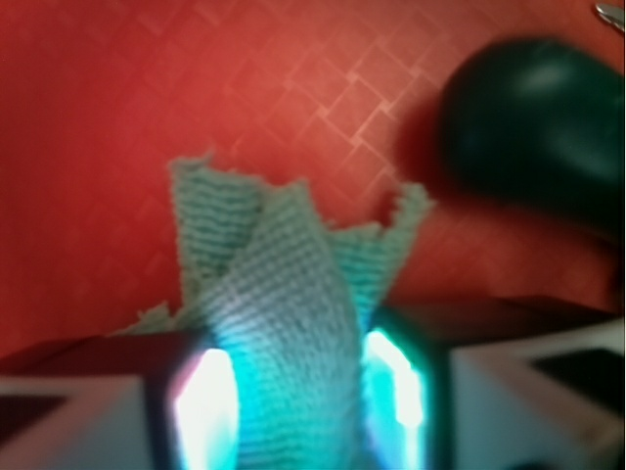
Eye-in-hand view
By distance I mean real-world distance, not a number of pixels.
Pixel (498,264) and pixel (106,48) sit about 10.8 centimeters from each other.
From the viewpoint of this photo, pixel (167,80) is 7.3 centimeters away.
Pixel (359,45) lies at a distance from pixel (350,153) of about 2.4 centimeters.
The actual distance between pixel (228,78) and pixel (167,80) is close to 1.4 centimeters.
